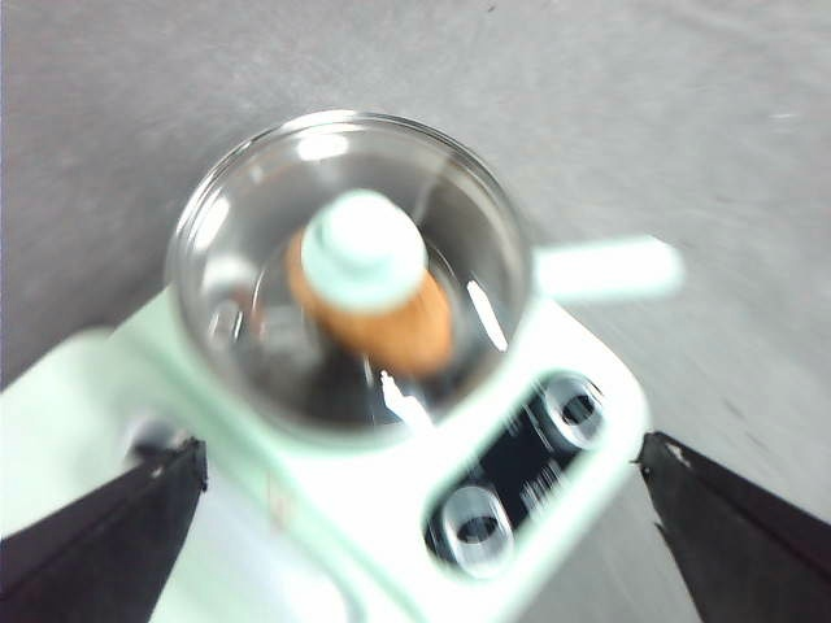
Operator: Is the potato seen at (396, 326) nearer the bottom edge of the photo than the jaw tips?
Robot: Nope.
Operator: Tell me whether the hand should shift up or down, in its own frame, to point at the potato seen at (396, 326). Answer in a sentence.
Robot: For pointing at the potato seen at (396, 326), the required vertical shift in the tool frame is down.
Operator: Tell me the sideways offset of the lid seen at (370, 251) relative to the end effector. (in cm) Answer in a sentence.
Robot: Laterally, the lid seen at (370, 251) lies away from the gripper tips by 2.2 cm left.
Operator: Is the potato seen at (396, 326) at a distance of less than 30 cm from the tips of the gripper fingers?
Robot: Yep.
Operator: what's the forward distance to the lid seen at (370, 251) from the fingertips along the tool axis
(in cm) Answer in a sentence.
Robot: For the fingertips to be even with the lid seen at (370, 251), the arm must advance 11.0 cm.
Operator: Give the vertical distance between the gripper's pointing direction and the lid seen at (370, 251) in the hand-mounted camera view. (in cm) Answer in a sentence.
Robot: The TCP, moving up or down in the tool frame to center on the lid seen at (370, 251), needs to go 1.5 cm up.
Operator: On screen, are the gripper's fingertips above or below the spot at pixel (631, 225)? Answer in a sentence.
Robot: In the image, the gripper's fingertips are below the spot at pixel (631, 225).
